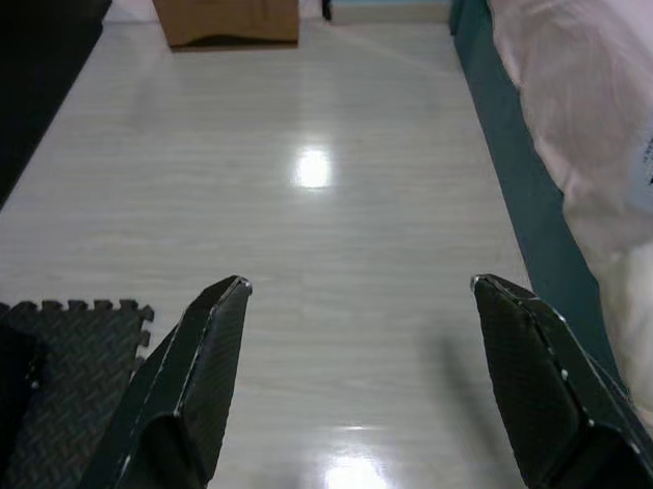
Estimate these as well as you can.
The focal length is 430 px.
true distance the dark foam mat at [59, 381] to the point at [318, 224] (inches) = 23.8
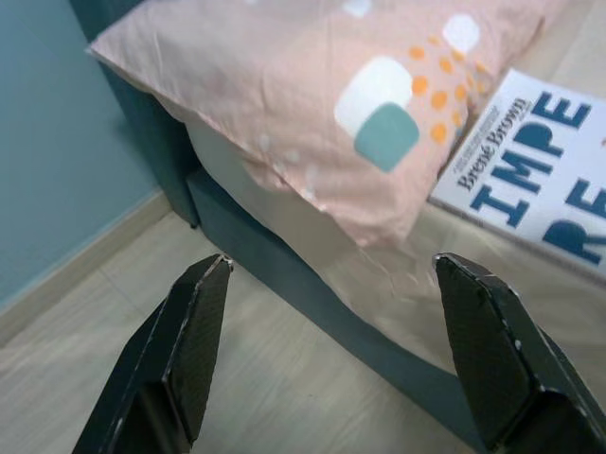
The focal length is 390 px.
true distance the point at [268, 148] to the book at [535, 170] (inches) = 9.0
